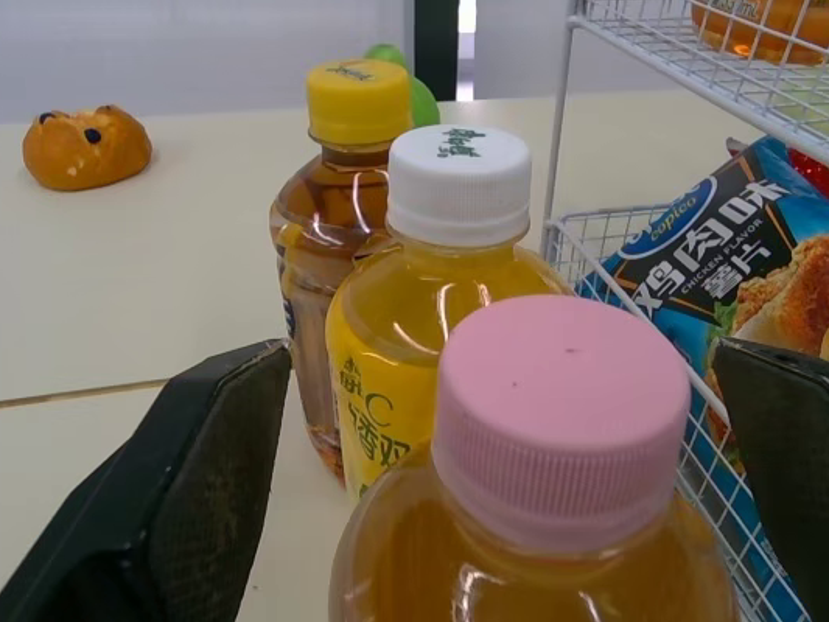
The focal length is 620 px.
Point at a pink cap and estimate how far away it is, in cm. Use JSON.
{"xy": [560, 400], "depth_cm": 6.7}
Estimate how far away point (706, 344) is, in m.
0.223
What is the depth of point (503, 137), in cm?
12.9
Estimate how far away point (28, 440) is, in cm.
25.5
